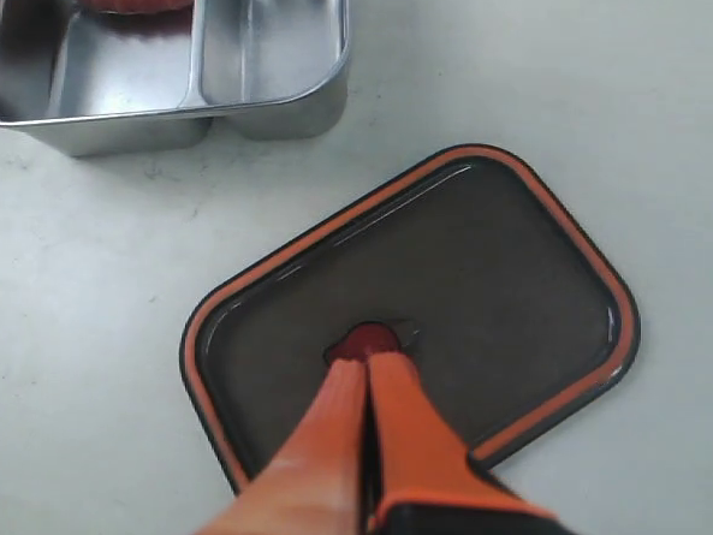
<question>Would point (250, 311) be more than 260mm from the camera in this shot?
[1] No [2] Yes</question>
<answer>[2] Yes</answer>
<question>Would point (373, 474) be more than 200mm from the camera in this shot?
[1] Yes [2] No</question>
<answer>[2] No</answer>
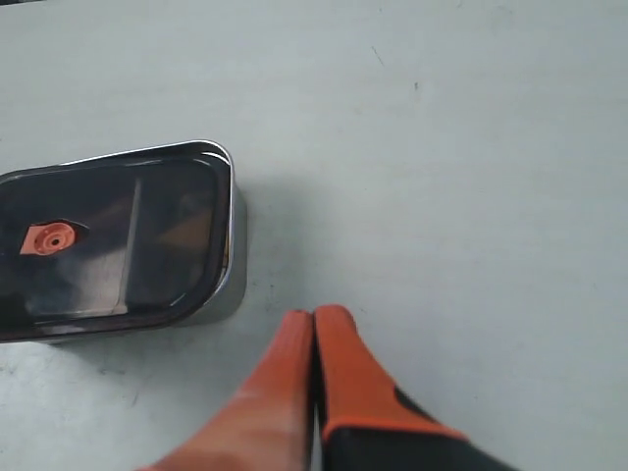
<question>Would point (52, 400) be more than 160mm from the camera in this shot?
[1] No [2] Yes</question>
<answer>[2] Yes</answer>
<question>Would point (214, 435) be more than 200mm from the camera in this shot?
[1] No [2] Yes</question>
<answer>[1] No</answer>
